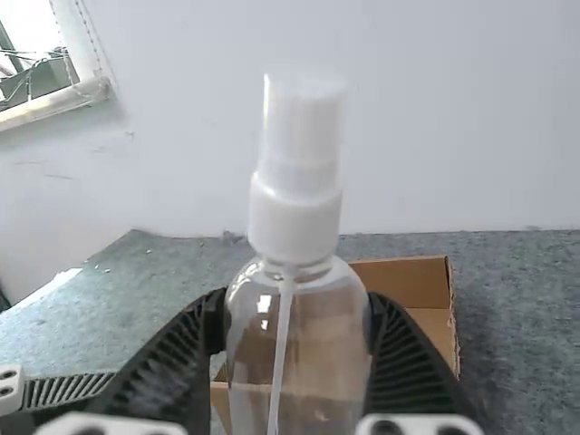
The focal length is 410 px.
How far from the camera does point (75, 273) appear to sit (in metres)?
0.69

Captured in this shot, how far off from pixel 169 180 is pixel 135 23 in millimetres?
233

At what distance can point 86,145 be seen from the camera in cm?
72.4

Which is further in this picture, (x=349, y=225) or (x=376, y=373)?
(x=349, y=225)

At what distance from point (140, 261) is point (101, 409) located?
626mm

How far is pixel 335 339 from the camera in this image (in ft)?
0.36

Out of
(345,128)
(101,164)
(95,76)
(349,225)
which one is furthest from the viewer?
(101,164)

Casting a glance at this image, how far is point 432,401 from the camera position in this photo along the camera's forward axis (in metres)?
0.08

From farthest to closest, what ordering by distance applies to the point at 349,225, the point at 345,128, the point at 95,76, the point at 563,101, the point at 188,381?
the point at 95,76, the point at 349,225, the point at 345,128, the point at 563,101, the point at 188,381

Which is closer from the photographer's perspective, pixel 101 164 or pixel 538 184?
pixel 538 184

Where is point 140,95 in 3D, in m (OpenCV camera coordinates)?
(-0.236, -0.184, 0.614)

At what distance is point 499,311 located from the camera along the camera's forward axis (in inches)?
13.62

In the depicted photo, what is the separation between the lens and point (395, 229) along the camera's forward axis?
0.52 metres

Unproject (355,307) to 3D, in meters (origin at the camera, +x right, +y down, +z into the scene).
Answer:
(0.016, 0.025, 0.113)

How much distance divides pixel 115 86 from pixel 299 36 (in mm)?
325

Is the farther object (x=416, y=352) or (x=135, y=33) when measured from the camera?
(x=135, y=33)

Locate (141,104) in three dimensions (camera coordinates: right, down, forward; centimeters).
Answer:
(-23.8, -17.3, 62.3)

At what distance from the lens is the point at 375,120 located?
1.547 feet

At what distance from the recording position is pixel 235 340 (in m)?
0.11

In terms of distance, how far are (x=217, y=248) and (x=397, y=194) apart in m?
0.29

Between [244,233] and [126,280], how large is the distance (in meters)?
0.19

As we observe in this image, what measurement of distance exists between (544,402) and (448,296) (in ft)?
0.37

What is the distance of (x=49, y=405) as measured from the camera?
147 mm
